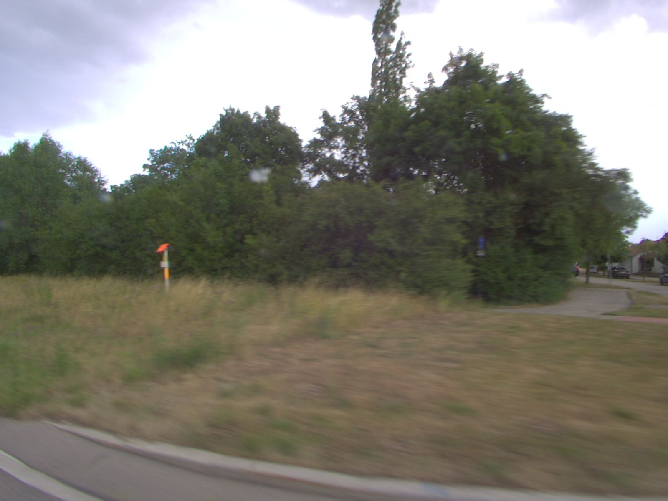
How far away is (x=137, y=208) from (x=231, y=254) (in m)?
6.12

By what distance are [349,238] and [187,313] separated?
6.85 meters

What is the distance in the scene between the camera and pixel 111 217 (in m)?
25.4

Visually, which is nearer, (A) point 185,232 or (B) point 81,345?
(B) point 81,345

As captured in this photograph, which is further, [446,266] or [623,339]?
[446,266]

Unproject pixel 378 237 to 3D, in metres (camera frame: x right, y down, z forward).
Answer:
(1.52, -0.41, 13.59)

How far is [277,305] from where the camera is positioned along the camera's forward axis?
32.3ft

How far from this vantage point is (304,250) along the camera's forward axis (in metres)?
17.0

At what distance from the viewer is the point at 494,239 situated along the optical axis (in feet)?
62.8

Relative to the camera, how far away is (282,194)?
763 inches

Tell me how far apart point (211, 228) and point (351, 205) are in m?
6.40

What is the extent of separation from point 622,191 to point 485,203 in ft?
18.4

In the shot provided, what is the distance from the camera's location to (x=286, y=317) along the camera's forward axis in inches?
345

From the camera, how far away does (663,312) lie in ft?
46.9

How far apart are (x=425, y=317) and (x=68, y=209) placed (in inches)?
944

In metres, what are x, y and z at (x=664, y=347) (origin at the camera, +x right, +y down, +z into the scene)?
(5.79, 1.64, 6.80)

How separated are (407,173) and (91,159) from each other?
25863mm

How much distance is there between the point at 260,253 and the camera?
17668 mm

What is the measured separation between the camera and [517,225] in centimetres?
1951

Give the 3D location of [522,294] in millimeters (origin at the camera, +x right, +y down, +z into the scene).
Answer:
(8254, 1866, 17399)

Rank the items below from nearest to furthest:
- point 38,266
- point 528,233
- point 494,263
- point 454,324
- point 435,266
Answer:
1. point 454,324
2. point 435,266
3. point 494,263
4. point 528,233
5. point 38,266

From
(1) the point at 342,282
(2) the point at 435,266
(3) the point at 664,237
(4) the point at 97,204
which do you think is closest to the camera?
(2) the point at 435,266
